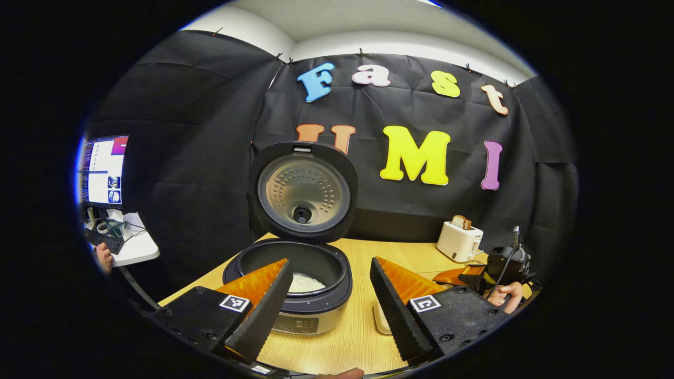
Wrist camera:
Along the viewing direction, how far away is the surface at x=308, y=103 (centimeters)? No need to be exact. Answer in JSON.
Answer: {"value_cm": 84}
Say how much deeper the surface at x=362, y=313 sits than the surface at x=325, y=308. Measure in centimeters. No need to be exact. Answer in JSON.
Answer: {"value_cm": 11}
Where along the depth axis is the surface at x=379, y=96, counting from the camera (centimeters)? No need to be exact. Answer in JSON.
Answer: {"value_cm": 72}
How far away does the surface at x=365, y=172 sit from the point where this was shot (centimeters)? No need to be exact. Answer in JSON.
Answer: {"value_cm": 76}
